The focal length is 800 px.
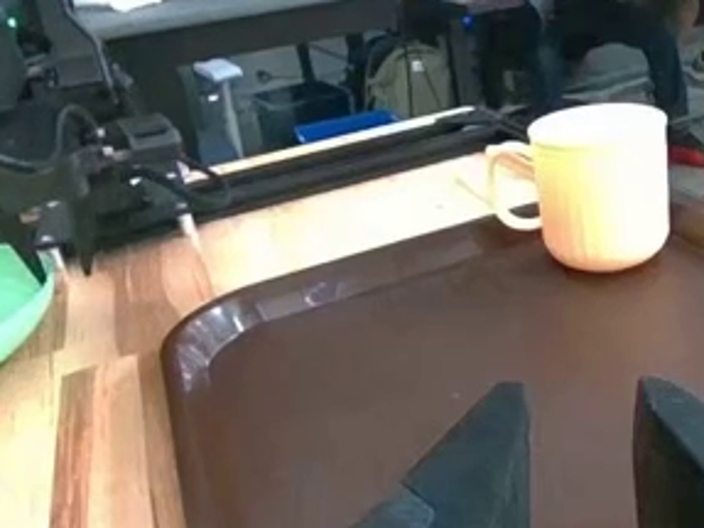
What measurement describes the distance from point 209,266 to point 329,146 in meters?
0.281

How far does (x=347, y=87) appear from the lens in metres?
3.565

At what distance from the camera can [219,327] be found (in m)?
0.516

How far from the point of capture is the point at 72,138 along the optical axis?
513 millimetres

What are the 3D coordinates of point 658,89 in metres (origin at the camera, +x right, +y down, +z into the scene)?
(1.110, -0.634, 2.744)

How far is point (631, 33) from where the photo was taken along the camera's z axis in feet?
8.555

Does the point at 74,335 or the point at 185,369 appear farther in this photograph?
the point at 74,335

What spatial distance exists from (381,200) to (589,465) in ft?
1.369

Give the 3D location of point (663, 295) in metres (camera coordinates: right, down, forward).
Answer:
(0.186, 0.019, 0.452)

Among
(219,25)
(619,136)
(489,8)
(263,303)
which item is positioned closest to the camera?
(619,136)

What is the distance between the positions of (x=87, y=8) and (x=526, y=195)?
0.786 m

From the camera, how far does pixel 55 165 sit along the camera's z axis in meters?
0.493

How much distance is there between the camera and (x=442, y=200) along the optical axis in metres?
0.688

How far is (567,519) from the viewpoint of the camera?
309 millimetres

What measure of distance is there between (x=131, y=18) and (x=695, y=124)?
104.87 inches

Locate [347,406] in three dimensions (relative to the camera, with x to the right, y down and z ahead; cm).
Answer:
(-0.1, 7.4, 42.0)

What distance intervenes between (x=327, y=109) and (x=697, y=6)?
1600mm

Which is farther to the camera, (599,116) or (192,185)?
(192,185)

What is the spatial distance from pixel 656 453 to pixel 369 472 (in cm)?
29.5

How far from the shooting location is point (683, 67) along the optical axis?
272.7cm

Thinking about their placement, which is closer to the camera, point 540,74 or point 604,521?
point 604,521

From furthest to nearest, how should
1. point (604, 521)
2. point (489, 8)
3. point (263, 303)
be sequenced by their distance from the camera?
point (489, 8), point (263, 303), point (604, 521)

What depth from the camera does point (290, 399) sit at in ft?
1.443
